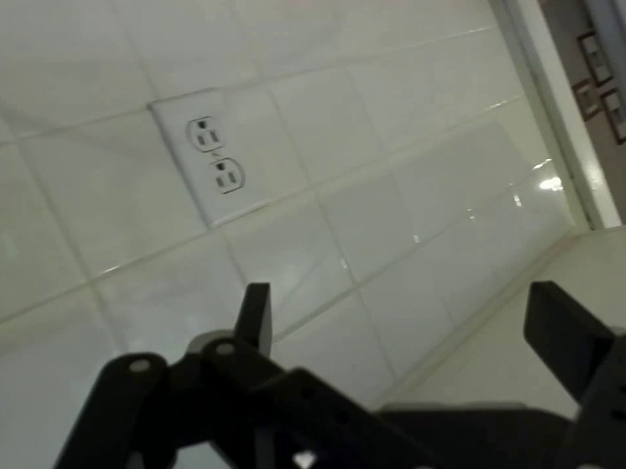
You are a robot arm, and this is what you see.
Q: Where along the depth axis is the point at (158, 314), counting from the camera? Answer in a sentence.
A: The point at (158, 314) lies at roughly 0.399 m from the camera.
Q: distance from camera to the outlet at (209, 159)? Answer in a sentence.
A: From the viewpoint of this photo, the outlet at (209, 159) is 0.445 m away.
Q: Give the depth of the point at (122, 90) relative to the camera. Answer in a sentence.
A: In this image, the depth of the point at (122, 90) is roughly 0.411 m.
Q: am i right that the point at (310, 438) is further from camera than the point at (423, 209)
Write 1 for yes and 0 for no.
A: 0
Q: Tell me: the point at (439, 35) or the point at (10, 369), which is nearer the camera? Answer in a sentence.
A: Looking at the point at (439, 35) and the point at (10, 369), what sits nearer the lens is the point at (10, 369).
Q: Report the depth value at the point at (420, 253). Answer in a sentence.
A: Measured from the camera, the point at (420, 253) is 0.586 m away.
Q: Give the 3D distance separating the point at (158, 314) and the outlet at (209, 159). Answer in a sentence.
A: The vector from the point at (158, 314) to the outlet at (209, 159) has a length of 0.148 m.
Q: how far apart the point at (122, 90) and the point at (420, 253)
Answer in a sentence.
A: Measured point to point, the point at (122, 90) and the point at (420, 253) are 0.373 m apart.
